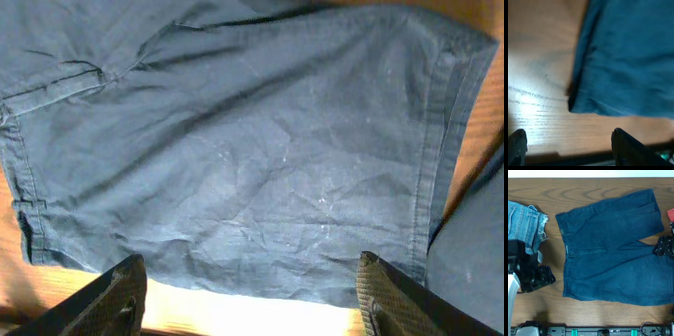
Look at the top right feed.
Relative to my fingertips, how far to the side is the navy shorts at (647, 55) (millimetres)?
Right 119mm
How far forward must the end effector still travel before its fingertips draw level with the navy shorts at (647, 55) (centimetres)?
Roughly 15.4cm
